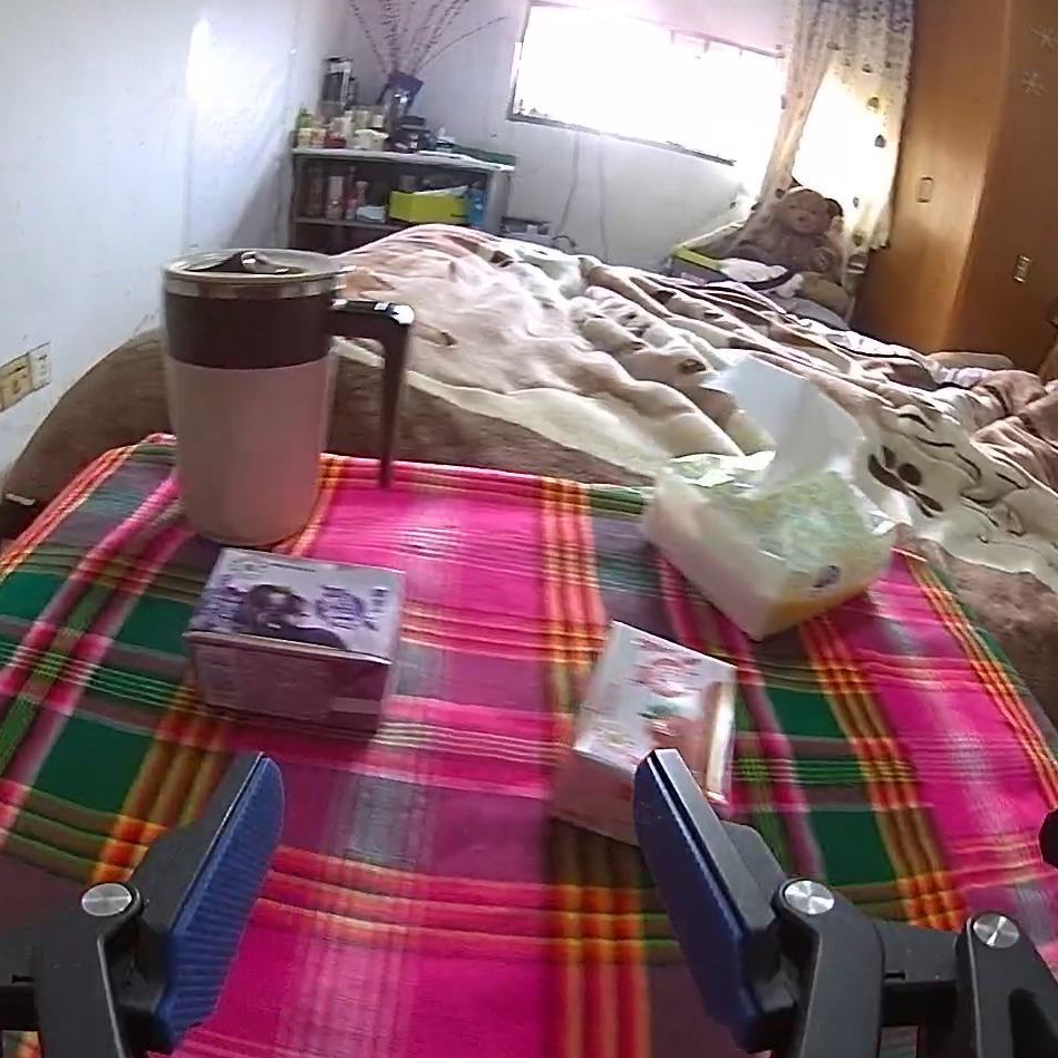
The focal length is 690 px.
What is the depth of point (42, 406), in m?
1.21
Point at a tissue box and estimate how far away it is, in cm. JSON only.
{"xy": [288, 634], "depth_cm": 22.3}
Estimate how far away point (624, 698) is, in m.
0.23
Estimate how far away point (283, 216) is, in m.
2.05
